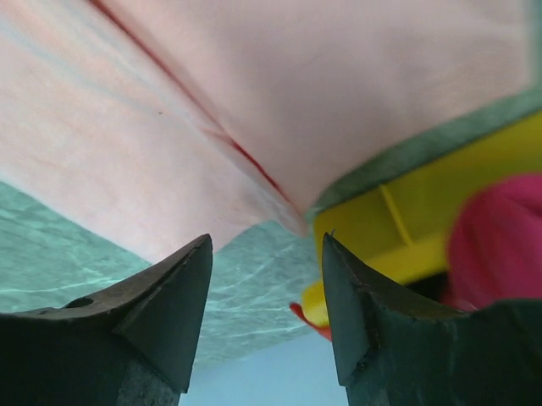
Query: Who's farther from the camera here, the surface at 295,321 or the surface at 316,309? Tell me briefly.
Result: The surface at 295,321 is deeper.
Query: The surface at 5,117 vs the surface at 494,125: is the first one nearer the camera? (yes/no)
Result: Yes
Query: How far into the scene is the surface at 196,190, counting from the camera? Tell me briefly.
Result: That's 180 millimetres.
